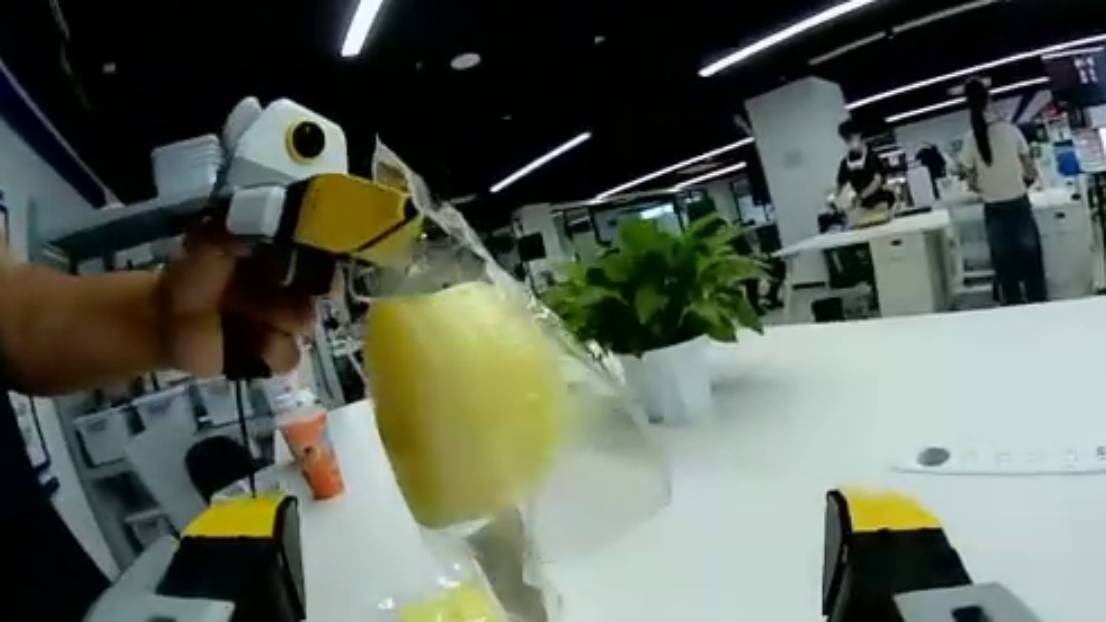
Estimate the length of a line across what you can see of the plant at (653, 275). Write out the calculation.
True span ~ 19.4 cm
Opposite edges: (646, 222), (664, 347)
Apparent span = sqrt((664 - 646)**2 + (347 - 222)**2) = 126 px
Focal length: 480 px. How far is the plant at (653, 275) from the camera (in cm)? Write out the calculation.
Distance from the camera = focal length * true span / apparent span = 480 * 19.4 / 126 = 73.9 cm
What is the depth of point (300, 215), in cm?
15.6
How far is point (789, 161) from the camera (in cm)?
490.6
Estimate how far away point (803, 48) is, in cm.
392.3
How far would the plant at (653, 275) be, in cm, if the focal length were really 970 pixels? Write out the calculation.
Distance from the camera = focal length * true span / apparent span = 970 * 19.4 / 126 = 149.3 cm
